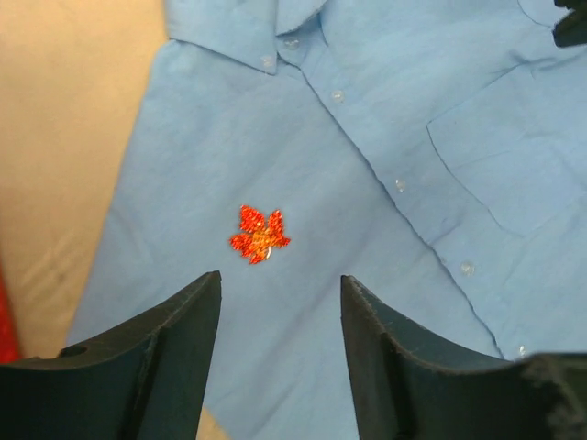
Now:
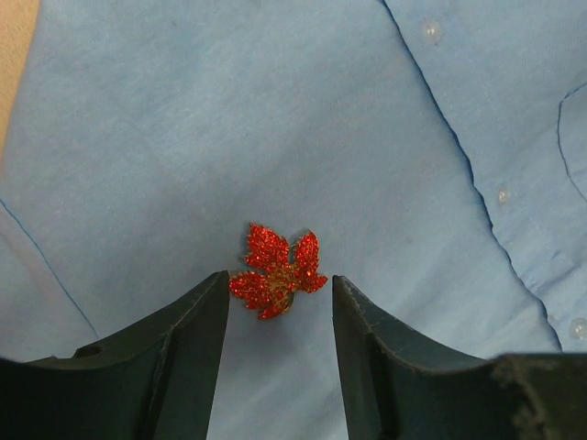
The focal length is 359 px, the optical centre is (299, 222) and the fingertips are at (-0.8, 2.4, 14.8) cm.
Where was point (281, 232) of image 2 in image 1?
[261, 212]
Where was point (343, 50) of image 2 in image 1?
[288, 111]
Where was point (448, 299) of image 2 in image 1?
[370, 251]
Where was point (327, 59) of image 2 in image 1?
[279, 116]
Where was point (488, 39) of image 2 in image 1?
[372, 96]
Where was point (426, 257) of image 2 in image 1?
[352, 224]
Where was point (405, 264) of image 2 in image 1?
[339, 229]
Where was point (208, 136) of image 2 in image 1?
[217, 158]
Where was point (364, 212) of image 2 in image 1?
[310, 198]
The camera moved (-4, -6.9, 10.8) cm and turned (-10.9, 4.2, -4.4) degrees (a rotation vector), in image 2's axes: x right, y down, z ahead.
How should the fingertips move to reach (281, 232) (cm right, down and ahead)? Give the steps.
Same point in image 1: (261, 212)
Lens distortion: small
Corrected for the turn = (261, 212) rotated by (10.9, -4.2, 4.4) degrees = (236, 138)
Disparity in y = 138 - 232 = -94 px
Pixels from centre = 138 - 222 = -84 px
Depth = (focal length * move down - pixels from centre * move ahead) / disparity = (359 * (-6.9) - (-84) * 10.8) / (-94) = (-2477.1 - (-907.2)) / (-94) = -1569.9 / (-94) = 16.7 cm
Right of the camera = (x - centre x) * depth / focal length = (281 - 299) * 16.7 / 359 = -0.8 cm
Down from the camera = (y - centre y) * depth / focal length = (232 - 222) * 16.7 / 359 = 0.5 cm
From the fingertips = (right, down, depth) - fingertips = (-0.8, 0.5, 16.7) - (-0.8, 2.4, 14.8) = (0.0, -1.9, 1.9) cm
If I closed now, would that point be between the fingertips? no
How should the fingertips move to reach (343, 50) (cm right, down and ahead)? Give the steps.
Same point in image 1: (288, 111)
Lens distortion: small
Corrected for the turn = (288, 111) rotated by (10.9, -4.2, 4.4) degrees = (272, 28)
Disparity in x = 272 - 343 = -71 px
Pixels from centre = 272 - 299 = -27 px
Depth = (focal length * move right - pixels from centre * move ahead) / disparity = (359 * (-4) - (-27) * 10.8) / (-71) = (-1436 - (-291.6)) / (-71) = -1144.4 / (-71) = 16.1 cm
Right of the camera = (x - centre x) * depth / focal length = (343 - 299) * 16.1 / 359 = 2.0 cm
Down from the camera = (y - centre y) * depth / focal length = (50 - 222) * 16.1 / 359 = -7.7 cm
From the fingertips = (right, down, depth) - fingertips = (2.0, -7.7, 16.1) - (-0.8, 2.4, 14.8) = (2.8, -10.1, 1.3) cm
If I closed now, would that point be between the fingertips? no
